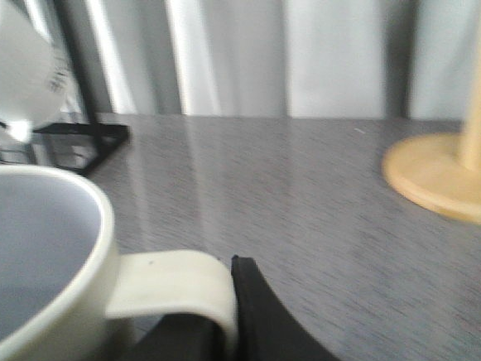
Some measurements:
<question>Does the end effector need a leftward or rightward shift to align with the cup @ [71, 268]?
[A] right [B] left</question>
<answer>[B]</answer>
